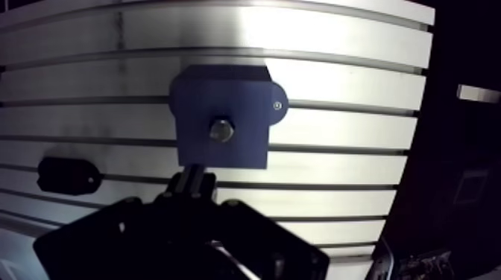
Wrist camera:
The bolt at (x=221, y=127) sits 8.3 in from the camera.
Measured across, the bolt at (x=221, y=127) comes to 0.7 in.
